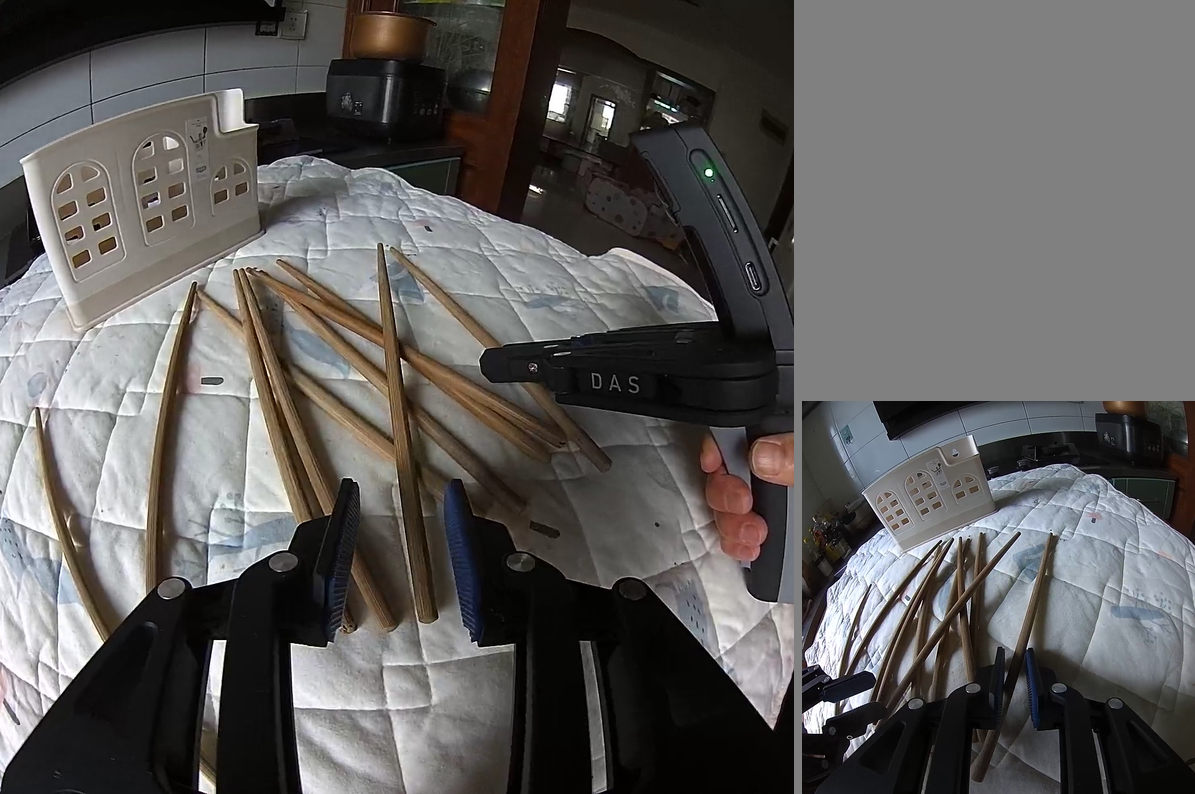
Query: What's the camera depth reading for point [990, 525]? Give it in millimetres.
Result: 264mm
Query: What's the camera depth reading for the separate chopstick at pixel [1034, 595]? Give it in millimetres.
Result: 156mm
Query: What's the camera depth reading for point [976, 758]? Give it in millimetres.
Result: 90mm
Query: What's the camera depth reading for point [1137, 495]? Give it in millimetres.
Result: 490mm
